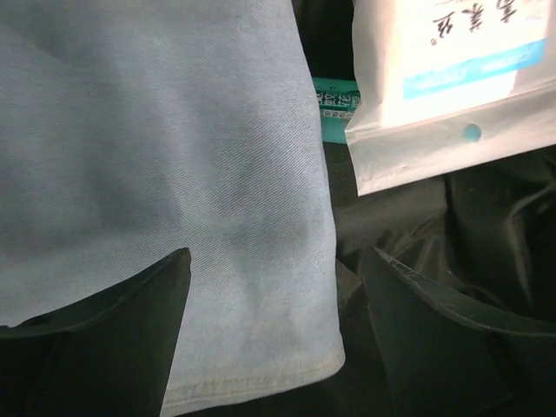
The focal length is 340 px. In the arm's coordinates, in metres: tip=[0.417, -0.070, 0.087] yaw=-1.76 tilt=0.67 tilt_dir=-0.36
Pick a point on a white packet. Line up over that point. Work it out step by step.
White packet: at (456, 74)
Where the gripper would land: (271, 236)
Offset right in the image: about 0.077 m
Offset up in the image: about 0.075 m
Image right, in the arm's axes = (cos(yaw), sin(yaw)) = (cos(-1.76), sin(-1.76)) = (-0.188, -0.982)
Image up, in the arm's axes = (-sin(yaw), cos(yaw)) = (0.982, -0.188)
Move = offset right * image right + offset up * image up = 0.077 * (-0.188, -0.982) + 0.075 * (0.982, -0.188) = (0.059, -0.090) m
New position = tip + move = (0.417, -0.070) + (0.059, -0.090) = (0.476, -0.160) m
Length of the move = sqrt(0.059^2 + (-0.090)^2) = 0.108 m
Already lined up (within 0.02 m)? 0.108 >= 0.02, so no
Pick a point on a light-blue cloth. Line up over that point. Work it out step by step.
Light-blue cloth: at (161, 125)
Where the gripper would land: (271, 236)
Offset right in the image: about -0.050 m
Offset up in the image: about 0.056 m
Image right, in the arm's axes = (cos(yaw), sin(yaw)) = (cos(-1.76), sin(-1.76)) = (-0.188, -0.982)
Image up, in the arm's axes = (-sin(yaw), cos(yaw)) = (0.982, -0.188)
Move = offset right * image right + offset up * image up = -0.050 * (-0.188, -0.982) + 0.056 * (0.982, -0.188) = (0.064, 0.039) m
New position = tip + move = (0.417, -0.070) + (0.064, 0.039) = (0.481, -0.031) m
Length of the move = sqrt(0.064^2 + 0.039^2) = 0.075 m
Already lined up (within 0.02 m)? 0.075 >= 0.02, so no
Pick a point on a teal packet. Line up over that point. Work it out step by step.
Teal packet: at (339, 95)
Where the gripper would land: (271, 236)
Offset right in the image: about 0.037 m
Offset up in the image: about 0.069 m
Image right, in the arm's axes = (cos(yaw), sin(yaw)) = (cos(-1.76), sin(-1.76)) = (-0.188, -0.982)
Image up, in the arm's axes = (-sin(yaw), cos(yaw)) = (0.982, -0.188)
Move = offset right * image right + offset up * image up = 0.037 * (-0.188, -0.982) + 0.069 * (0.982, -0.188) = (0.061, -0.049) m
New position = tip + move = (0.417, -0.070) + (0.061, -0.049) = (0.478, -0.119) m
Length of the move = sqrt(0.061^2 + (-0.049)^2) = 0.078 m
Already lined up (within 0.02 m)? 0.078 >= 0.02, so no
